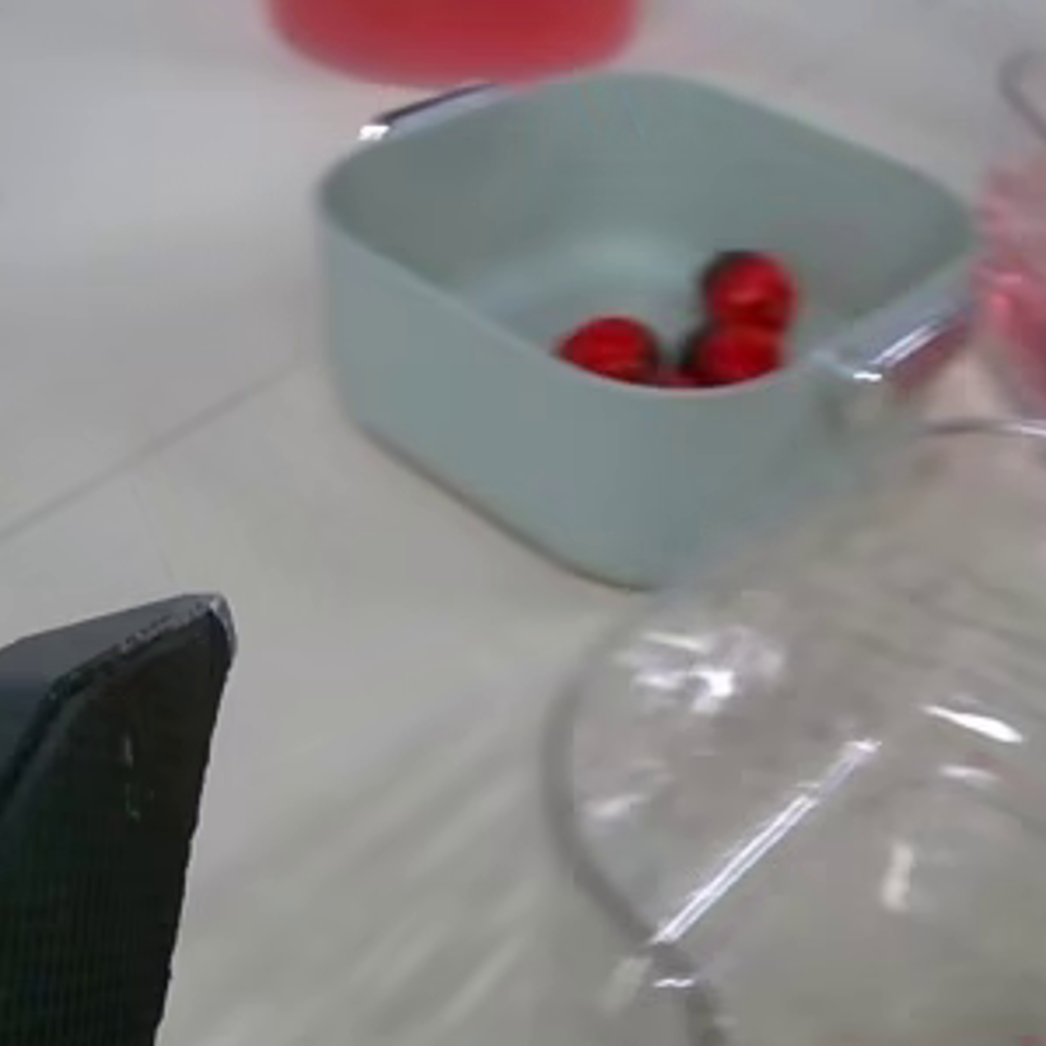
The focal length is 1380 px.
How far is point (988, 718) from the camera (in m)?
0.31
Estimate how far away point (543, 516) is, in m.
0.33
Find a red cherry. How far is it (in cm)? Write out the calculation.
Location: (750, 288)
Edge pixels: (701, 284), (798, 296)
Span in the image = sqrt((798 - 701)^2 + (296 - 284)^2) = 98 px
Real span ≈ 2.9 cm
Distance from the camera = focal length * real span / span in the image = 1380 * 2.9 / 98 = 40.8 cm
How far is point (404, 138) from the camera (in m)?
0.38
